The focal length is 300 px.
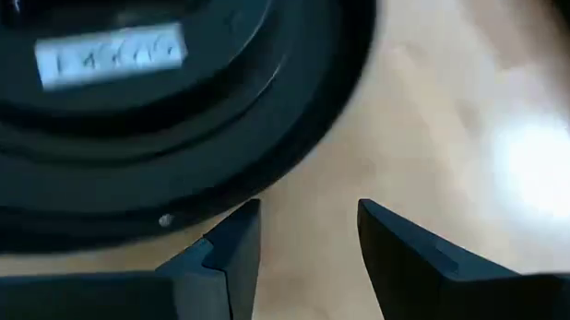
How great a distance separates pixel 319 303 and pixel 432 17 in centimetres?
16.4

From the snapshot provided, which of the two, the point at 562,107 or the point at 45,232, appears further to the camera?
the point at 562,107

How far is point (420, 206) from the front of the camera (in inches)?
5.76

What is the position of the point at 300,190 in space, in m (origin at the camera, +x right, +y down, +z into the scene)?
(0.007, 0.014, 0.137)

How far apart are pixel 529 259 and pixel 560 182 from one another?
0.049 metres

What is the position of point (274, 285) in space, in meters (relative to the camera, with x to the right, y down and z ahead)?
(-0.005, 0.053, 0.127)

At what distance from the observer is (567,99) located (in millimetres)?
175

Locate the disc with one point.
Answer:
(177, 134)

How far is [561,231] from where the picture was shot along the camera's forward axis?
0.517 feet

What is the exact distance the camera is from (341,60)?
14.3cm

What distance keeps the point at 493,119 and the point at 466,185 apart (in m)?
0.043

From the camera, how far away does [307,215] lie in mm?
136

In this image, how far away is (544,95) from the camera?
17.3cm

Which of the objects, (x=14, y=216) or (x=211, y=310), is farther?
(x=14, y=216)

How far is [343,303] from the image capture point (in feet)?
0.429

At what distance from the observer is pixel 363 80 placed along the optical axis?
15.4cm

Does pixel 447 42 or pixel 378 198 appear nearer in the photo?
pixel 378 198

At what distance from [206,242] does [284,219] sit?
64 millimetres
